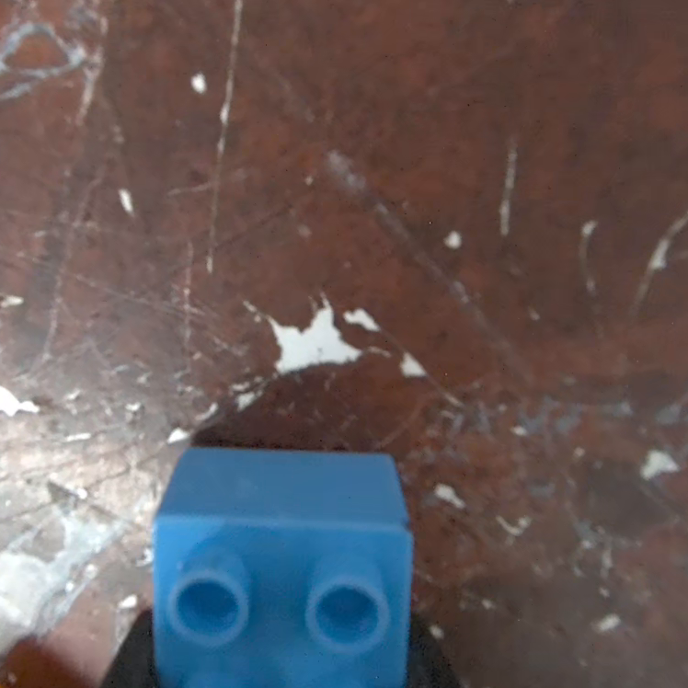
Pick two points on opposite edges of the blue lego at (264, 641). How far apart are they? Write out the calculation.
Physical size ≈ 3.1 cm
Opposite edges: (154, 641), (407, 641)
Size in the image = 407 − 154 = 253 px
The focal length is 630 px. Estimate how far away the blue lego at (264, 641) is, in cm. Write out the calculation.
Depth = focal length × physical size ÷ size in the image = 630 × 3.1 ÷ 253 = 7.7 cm
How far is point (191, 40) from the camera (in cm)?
8.5
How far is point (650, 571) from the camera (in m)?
0.092
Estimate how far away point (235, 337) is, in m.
0.092
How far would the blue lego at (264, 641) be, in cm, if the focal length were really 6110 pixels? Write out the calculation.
Depth = focal length × physical size ÷ size in the image = 6110 × 3.1 ÷ 253 = 74.9 cm
